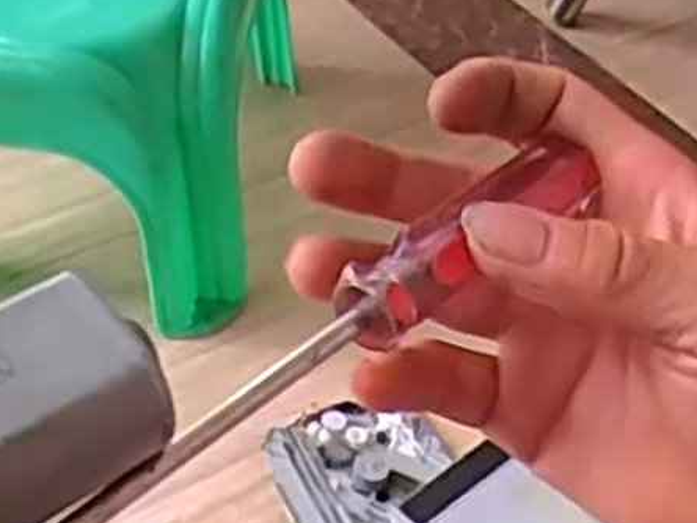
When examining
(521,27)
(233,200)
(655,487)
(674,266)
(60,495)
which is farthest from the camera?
(521,27)

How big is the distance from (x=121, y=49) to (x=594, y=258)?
548 mm

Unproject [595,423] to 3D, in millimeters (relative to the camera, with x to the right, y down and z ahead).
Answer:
(66, 43, 311)

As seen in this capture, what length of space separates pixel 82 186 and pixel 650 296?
0.747m

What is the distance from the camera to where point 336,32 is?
109.8 centimetres

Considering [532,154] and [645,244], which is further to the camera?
[532,154]

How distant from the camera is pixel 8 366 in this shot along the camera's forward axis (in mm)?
205

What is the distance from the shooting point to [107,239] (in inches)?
35.59

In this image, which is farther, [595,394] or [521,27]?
[521,27]

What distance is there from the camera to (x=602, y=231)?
0.269 m

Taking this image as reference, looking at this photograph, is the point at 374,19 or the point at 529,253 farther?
the point at 374,19

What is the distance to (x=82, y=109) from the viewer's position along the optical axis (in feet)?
2.405

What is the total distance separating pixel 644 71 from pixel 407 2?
0.226 metres

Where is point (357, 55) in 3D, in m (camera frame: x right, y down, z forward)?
(0.008, -0.189, 1.084)

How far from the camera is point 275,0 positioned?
0.942 meters

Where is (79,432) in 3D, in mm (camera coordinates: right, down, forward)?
(-46, 29, 204)

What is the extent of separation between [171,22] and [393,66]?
11.74 inches

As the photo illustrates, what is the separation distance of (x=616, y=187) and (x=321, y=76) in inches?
28.31

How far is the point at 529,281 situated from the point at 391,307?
0.108 ft

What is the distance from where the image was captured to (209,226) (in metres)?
0.835

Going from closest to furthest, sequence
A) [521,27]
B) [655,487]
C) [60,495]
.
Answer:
[60,495] → [655,487] → [521,27]

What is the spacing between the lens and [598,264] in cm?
26.4

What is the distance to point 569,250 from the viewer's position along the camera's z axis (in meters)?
0.268
